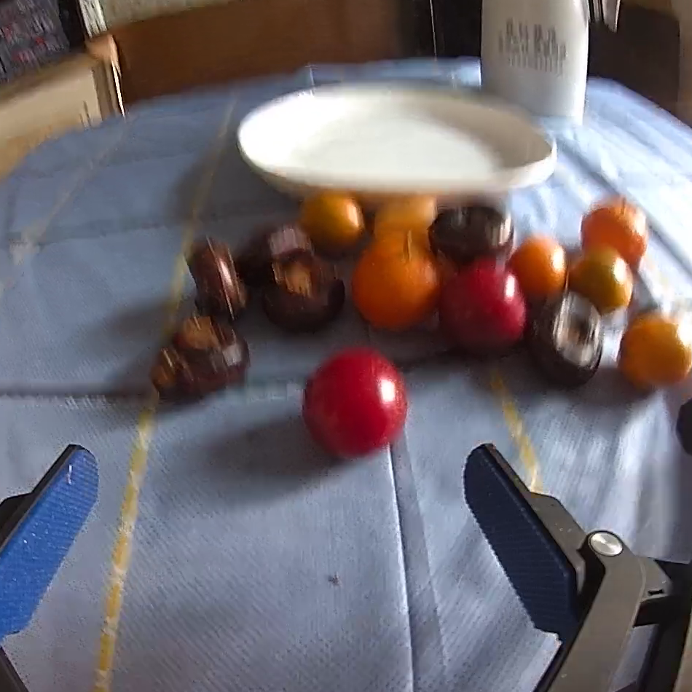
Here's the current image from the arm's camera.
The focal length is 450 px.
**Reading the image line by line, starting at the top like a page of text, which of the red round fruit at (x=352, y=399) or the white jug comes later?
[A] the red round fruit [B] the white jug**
[A]

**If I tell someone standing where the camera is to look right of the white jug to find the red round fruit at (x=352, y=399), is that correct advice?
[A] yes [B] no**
[B]

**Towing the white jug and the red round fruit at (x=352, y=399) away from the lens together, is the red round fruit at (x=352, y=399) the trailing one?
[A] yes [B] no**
[A]

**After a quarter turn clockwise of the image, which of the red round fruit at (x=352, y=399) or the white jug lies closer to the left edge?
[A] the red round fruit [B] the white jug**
[A]

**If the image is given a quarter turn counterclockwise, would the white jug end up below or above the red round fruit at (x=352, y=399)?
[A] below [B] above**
[B]

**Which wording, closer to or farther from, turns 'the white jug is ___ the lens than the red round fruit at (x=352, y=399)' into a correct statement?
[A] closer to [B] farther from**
[B]

